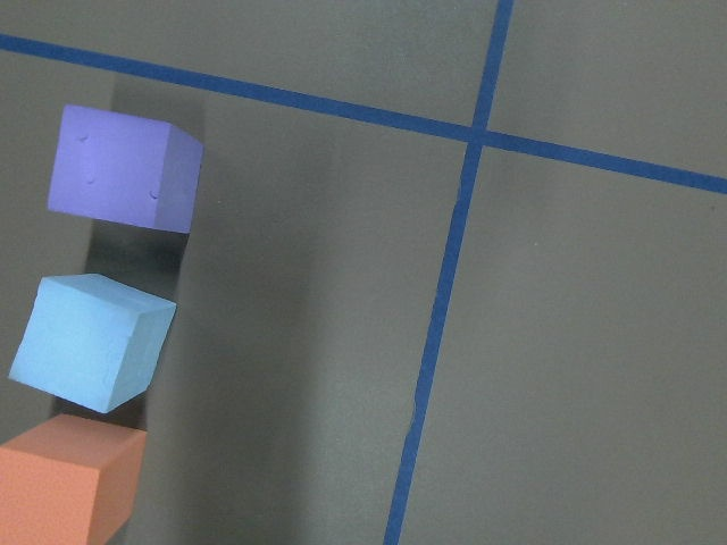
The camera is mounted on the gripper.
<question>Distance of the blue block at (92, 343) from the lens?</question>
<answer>28.6cm</answer>
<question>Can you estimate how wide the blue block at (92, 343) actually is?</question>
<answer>7.8cm</answer>
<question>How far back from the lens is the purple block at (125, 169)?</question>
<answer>29.0cm</answer>
